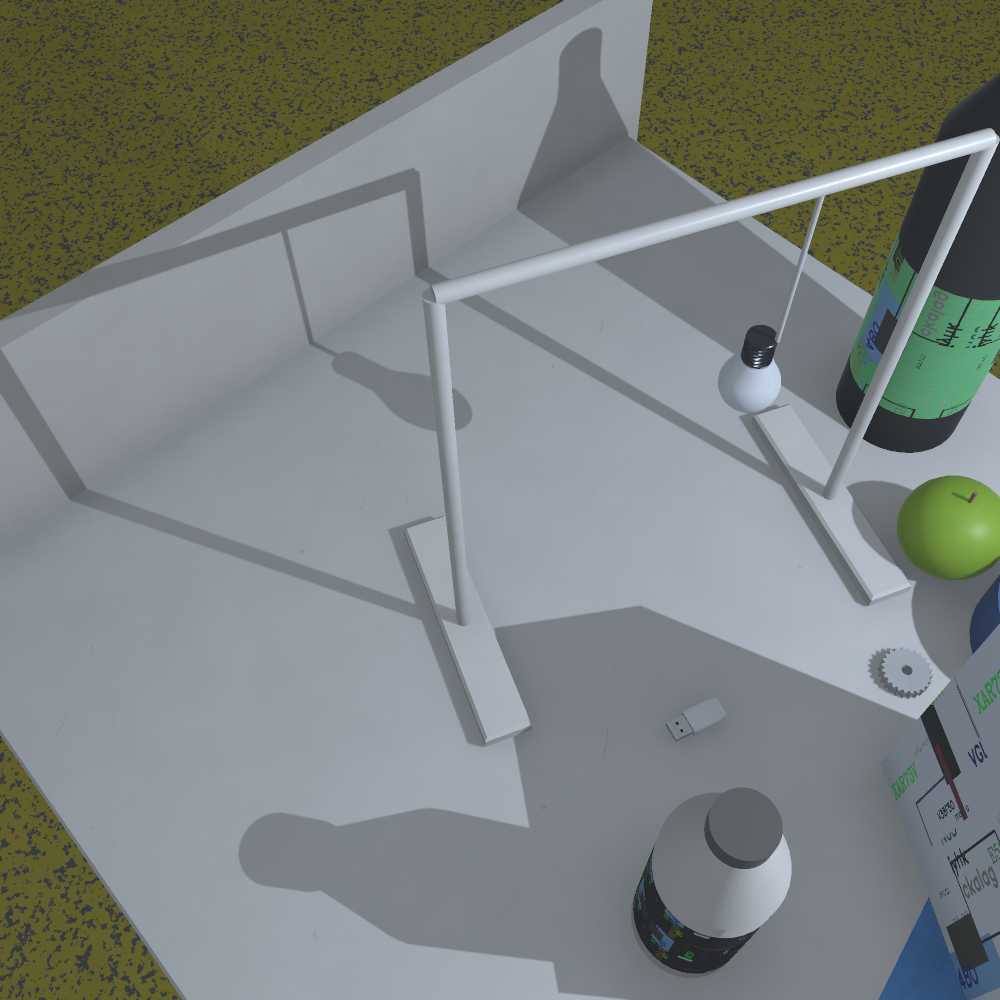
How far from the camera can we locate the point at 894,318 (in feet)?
2.217

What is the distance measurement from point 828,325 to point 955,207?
0.317m

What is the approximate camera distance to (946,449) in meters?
0.759

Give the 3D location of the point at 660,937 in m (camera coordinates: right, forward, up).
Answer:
(0.080, 0.530, -0.218)

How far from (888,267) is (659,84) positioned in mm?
1749

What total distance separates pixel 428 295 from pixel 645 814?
1.136ft

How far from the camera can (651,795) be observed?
0.627m

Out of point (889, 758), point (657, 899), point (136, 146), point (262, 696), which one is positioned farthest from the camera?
point (136, 146)

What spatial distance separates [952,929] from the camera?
56.9cm

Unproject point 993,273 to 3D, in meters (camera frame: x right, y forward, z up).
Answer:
(0.282, 0.610, 0.130)

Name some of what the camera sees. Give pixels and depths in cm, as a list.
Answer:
- plug (697, 719): 64.4 cm
- bulb (751, 373): 56.1 cm

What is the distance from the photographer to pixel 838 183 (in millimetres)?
461

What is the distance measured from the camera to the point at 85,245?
79.52 inches

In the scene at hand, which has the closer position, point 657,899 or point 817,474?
point 657,899

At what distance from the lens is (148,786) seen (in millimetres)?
634

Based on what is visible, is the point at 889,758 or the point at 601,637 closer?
the point at 889,758

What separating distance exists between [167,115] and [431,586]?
6.150 feet

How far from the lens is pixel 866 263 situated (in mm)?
1966
